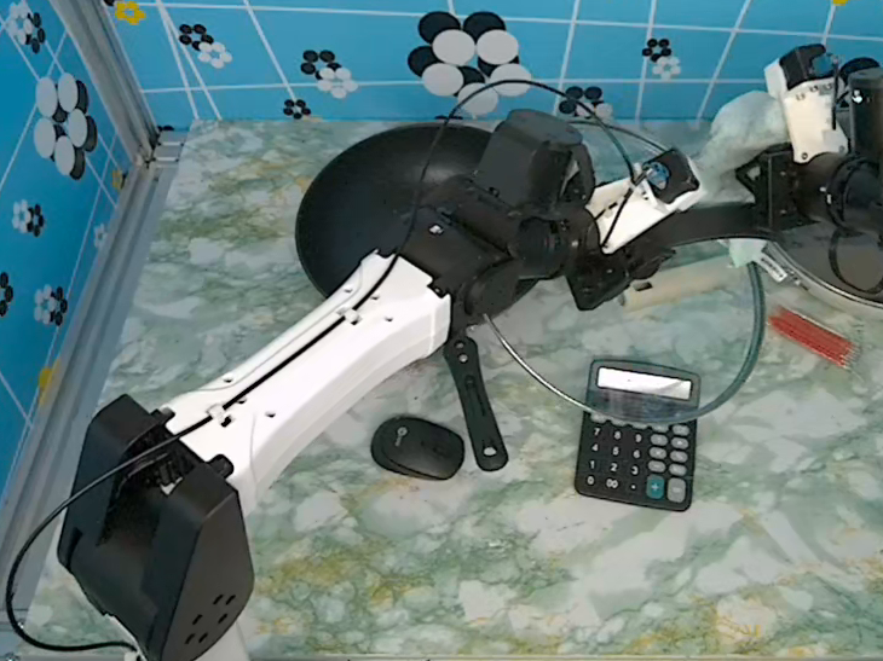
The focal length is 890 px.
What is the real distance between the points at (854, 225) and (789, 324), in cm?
37.4
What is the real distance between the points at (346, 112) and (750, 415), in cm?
66.4
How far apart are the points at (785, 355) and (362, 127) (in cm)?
63.8
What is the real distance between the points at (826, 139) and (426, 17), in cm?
57.8
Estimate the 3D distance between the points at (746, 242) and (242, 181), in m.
0.701
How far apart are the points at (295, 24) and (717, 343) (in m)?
0.654
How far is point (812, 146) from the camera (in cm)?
72.6
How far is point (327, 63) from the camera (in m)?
1.180
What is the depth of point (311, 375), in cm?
50.9
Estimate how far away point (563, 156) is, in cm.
62.6
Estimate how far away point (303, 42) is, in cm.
115.7
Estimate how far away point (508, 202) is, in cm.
61.2
